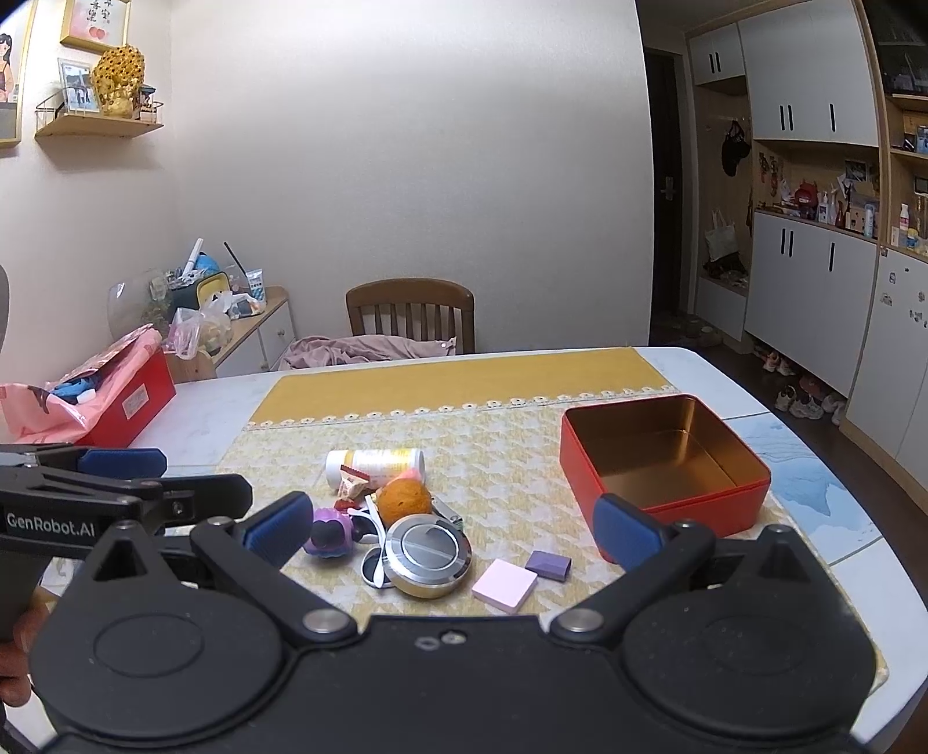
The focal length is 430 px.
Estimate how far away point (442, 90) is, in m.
1.12
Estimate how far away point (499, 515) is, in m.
0.43
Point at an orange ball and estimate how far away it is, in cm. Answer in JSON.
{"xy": [404, 501], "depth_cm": 39.4}
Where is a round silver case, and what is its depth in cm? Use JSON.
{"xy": [427, 557], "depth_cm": 34.5}
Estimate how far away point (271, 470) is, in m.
0.53
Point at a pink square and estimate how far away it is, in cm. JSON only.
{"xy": [504, 584], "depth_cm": 34.0}
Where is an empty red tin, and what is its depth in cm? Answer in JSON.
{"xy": [662, 456], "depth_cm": 47.9}
